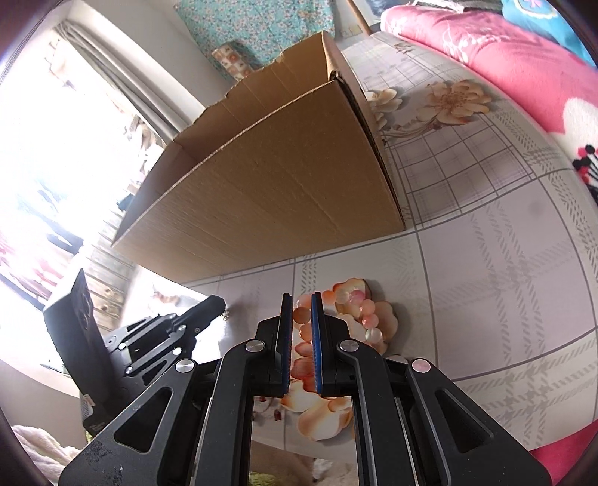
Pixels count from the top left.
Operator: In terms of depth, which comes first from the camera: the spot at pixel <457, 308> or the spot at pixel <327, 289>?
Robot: The spot at pixel <457, 308>.
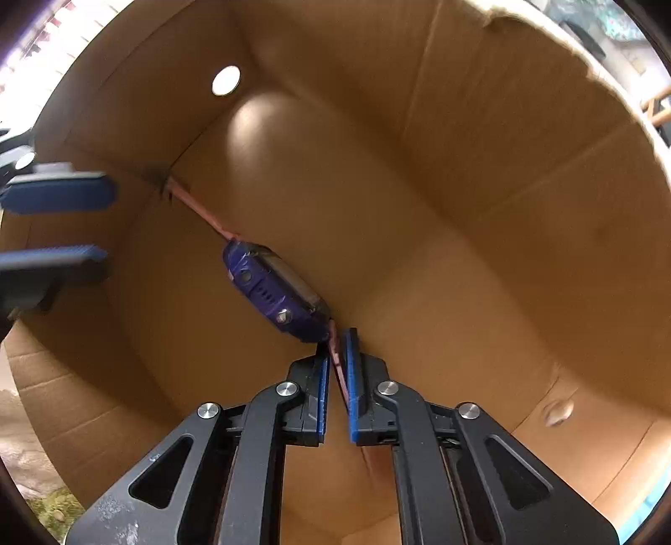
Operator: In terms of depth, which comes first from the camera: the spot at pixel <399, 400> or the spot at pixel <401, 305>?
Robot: The spot at pixel <399, 400>.
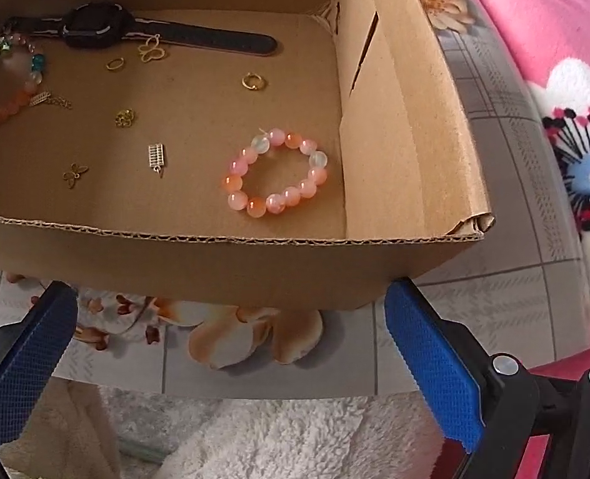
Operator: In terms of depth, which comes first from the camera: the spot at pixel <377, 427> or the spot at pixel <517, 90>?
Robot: The spot at pixel <377, 427>.
